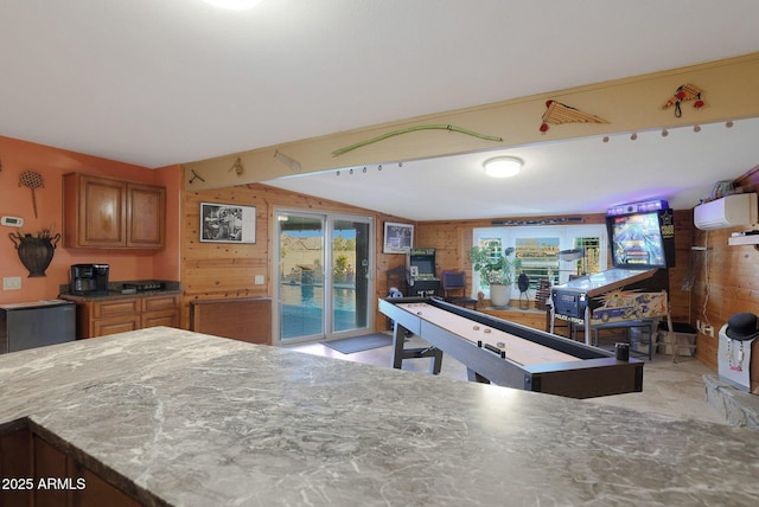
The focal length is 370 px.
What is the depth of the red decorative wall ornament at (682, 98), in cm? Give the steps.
Edge pixels: (699, 88), (674, 116)
True span ≈ 19.6 cm
Span in pixels = √((699 − 674)² + (116 − 88)²) = 38 px
Distance from the camera = focal length × true span / span in pixels = 370 × 19.6 / 38 = 190.8 cm
